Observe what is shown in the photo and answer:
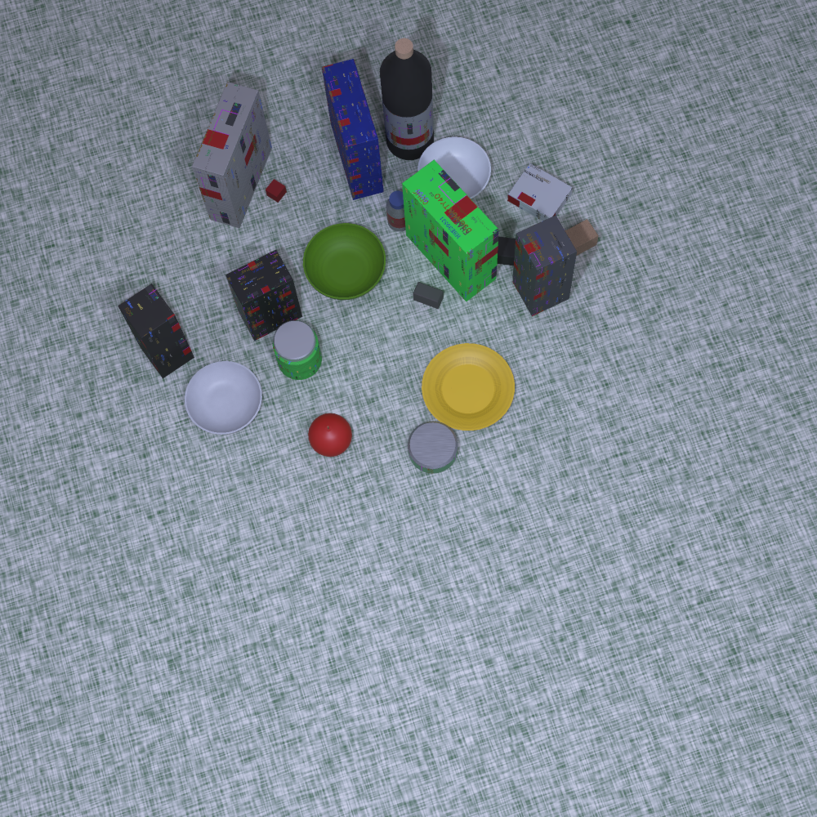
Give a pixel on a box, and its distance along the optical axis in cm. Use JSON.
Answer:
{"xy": [539, 193], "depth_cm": 276.1}

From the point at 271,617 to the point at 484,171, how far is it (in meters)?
0.885

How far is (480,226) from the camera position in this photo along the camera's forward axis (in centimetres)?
255.2

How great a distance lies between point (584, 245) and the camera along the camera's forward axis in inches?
107.32

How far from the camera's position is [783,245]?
9.004ft

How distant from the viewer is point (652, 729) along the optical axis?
97.47 inches

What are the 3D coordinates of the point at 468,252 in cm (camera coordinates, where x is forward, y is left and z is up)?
(253.8, -9.9, 25.7)

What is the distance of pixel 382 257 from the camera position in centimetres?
272.8

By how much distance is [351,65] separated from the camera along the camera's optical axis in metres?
2.665

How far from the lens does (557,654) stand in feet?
8.270

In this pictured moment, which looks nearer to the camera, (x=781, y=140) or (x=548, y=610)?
(x=548, y=610)

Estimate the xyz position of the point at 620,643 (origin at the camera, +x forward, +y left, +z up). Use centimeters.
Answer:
(252.3, -34.6, -38.3)

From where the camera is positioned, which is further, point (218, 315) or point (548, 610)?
point (218, 315)

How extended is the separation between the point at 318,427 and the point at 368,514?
17.0 centimetres

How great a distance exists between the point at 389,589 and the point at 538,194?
0.757 meters

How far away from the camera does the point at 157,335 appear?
254.7 cm

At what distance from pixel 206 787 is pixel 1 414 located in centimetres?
74.1
